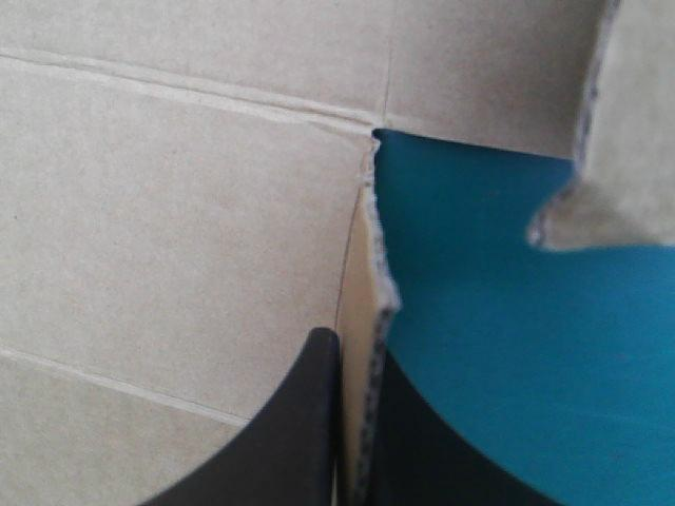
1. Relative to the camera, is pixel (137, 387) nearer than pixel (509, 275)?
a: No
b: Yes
a
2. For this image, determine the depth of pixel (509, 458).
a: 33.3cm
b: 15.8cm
b
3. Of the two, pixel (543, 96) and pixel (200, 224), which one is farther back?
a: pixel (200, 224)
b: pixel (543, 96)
a
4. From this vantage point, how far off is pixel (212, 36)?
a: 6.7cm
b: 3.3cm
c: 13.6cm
c
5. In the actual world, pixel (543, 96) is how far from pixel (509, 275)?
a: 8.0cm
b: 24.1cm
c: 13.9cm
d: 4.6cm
d
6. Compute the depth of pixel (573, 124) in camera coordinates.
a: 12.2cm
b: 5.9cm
a
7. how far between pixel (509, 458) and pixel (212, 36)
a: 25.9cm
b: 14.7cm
b
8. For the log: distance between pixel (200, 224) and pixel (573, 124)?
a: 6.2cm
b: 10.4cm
b
